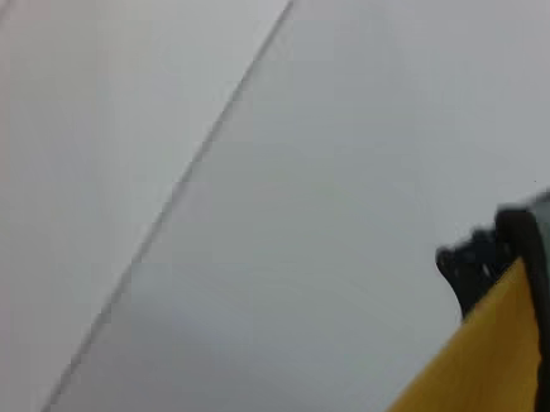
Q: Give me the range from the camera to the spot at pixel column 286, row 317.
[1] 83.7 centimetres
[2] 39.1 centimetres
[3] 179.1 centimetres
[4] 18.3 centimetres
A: [1] 83.7 centimetres
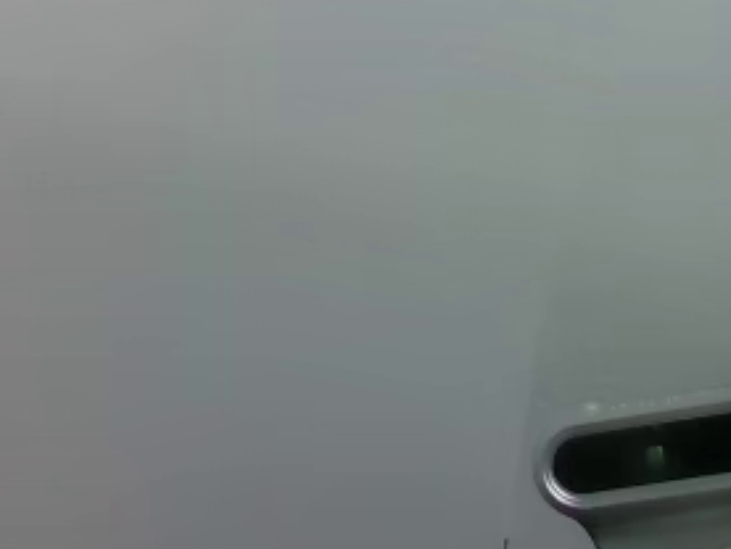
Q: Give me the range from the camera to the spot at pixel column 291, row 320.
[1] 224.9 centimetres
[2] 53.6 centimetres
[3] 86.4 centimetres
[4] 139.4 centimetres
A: [3] 86.4 centimetres
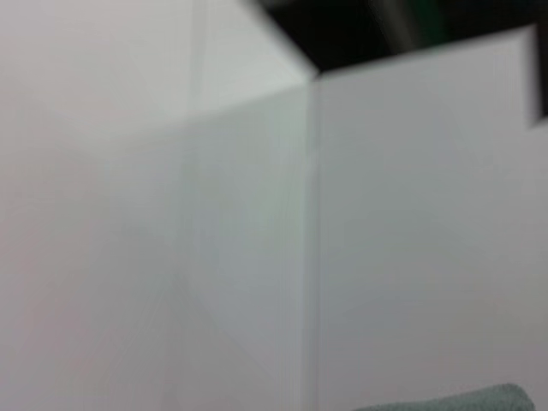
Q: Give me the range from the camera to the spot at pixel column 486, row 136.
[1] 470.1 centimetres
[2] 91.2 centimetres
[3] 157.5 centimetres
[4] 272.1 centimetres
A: [2] 91.2 centimetres
